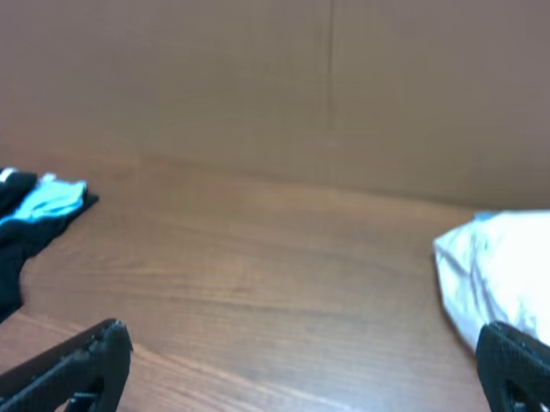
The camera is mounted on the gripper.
Q1. When you look at this picture and think about how far things are from the camera, which would you say is nearer, the spot at x=128, y=17 or the spot at x=174, y=370? Reply in plain English.
A1. The spot at x=174, y=370 sits closer.

Q2. What depth would a depth sensor at the camera report for the spot at x=426, y=345 (centimeters)? Reply in plain English.
A2. Somewhere near 47.8 centimetres.

Q3. The spot at x=284, y=128 is how far from the camera (centimeters)? Reply in plain English.
A3. It's 63.9 centimetres away.

Q4. distance from camera to the spot at x=391, y=40 (centimeters)? Reply in plain English.
A4. It's about 47.0 centimetres away.

Q5. whether the spot at x=444, y=86 is farther from the viewer than the spot at x=547, y=37
True or false?
A5. True.

